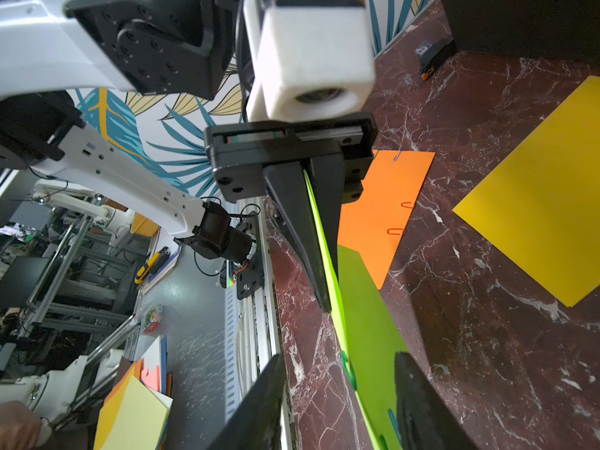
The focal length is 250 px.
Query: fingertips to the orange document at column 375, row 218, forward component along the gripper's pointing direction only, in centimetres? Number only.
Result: 30.1
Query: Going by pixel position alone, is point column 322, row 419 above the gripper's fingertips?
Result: no
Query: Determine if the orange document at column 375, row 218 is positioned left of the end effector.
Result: no
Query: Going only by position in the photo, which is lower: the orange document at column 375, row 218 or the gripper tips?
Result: the gripper tips
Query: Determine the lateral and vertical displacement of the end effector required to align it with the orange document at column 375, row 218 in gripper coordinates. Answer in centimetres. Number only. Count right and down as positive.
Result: 5.7, 8.7
